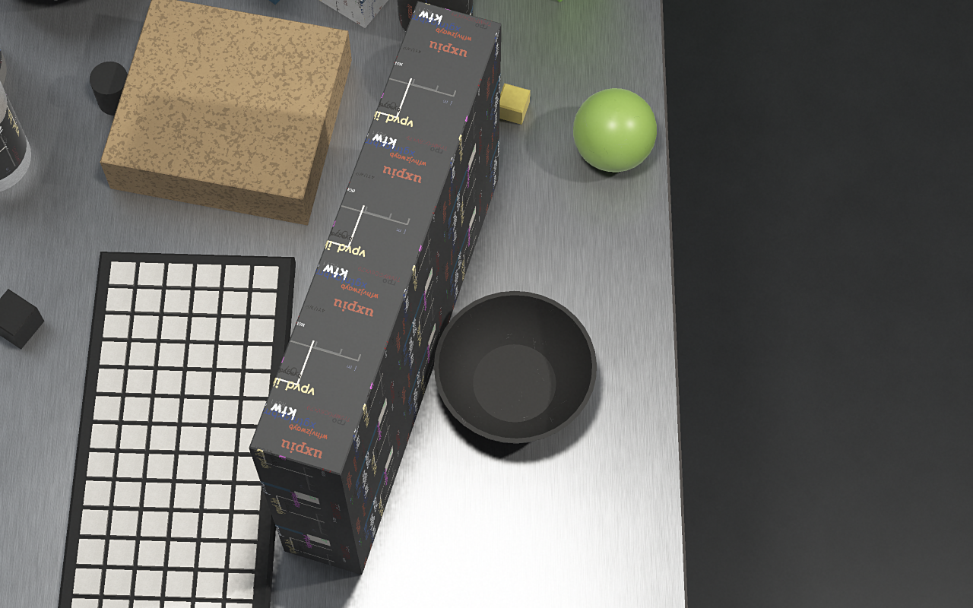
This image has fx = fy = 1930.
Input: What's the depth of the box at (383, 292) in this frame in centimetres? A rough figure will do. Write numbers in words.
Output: one hundred seven centimetres
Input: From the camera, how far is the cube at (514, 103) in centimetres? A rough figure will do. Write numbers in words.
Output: one hundred thirty-two centimetres
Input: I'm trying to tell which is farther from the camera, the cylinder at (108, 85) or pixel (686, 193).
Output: pixel (686, 193)
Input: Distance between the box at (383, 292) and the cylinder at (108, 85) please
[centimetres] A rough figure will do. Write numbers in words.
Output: thirty-five centimetres
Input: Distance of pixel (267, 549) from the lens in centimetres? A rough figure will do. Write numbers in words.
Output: one hundred twenty centimetres
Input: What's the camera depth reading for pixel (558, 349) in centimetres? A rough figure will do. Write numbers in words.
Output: one hundred twenty-six centimetres
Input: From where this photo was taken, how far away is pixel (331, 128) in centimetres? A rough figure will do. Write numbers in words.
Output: one hundred thirty-three centimetres
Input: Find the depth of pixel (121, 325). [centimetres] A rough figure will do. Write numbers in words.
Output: one hundred twenty-six centimetres
